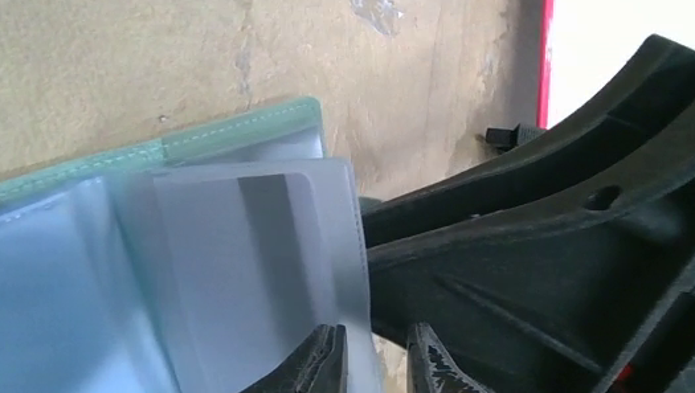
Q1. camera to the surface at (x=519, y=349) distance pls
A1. Estimated at 5.7 inches.

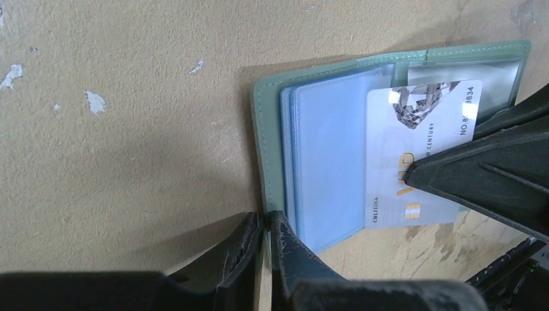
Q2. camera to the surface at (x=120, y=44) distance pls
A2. Estimated at 4.1 inches.

